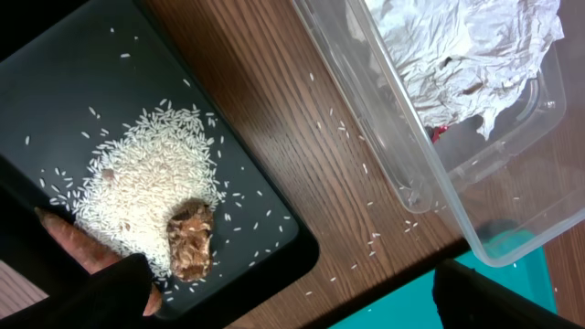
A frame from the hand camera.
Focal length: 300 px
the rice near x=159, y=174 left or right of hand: left
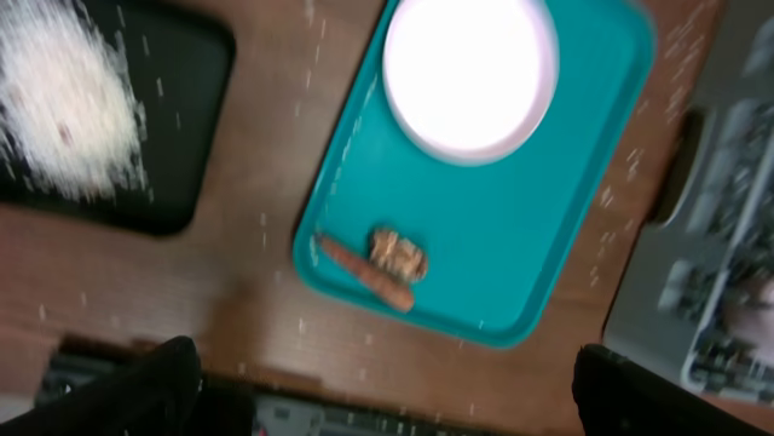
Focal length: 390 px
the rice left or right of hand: left
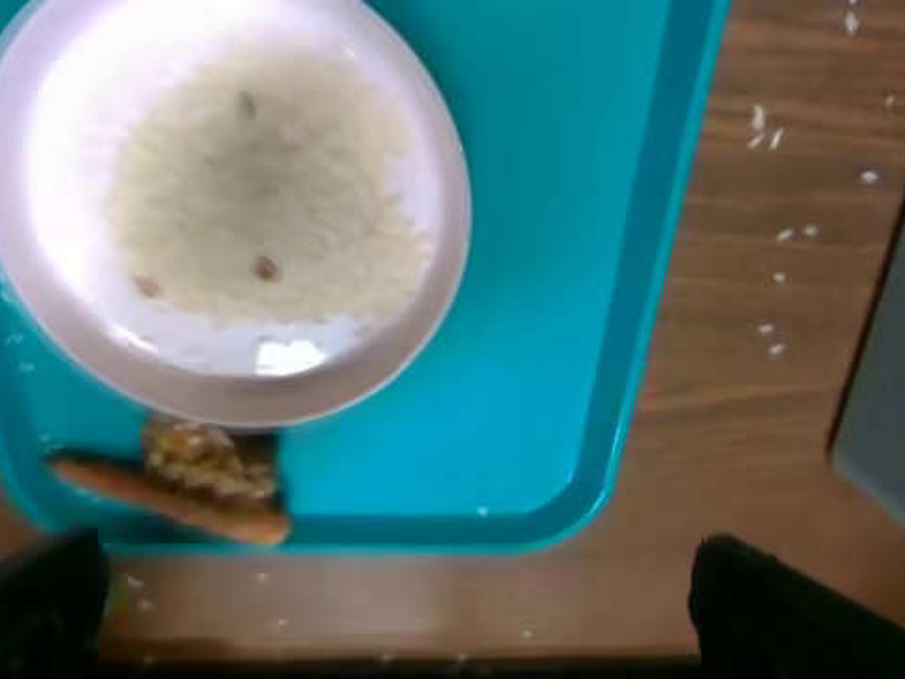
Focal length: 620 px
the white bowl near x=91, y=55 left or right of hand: left
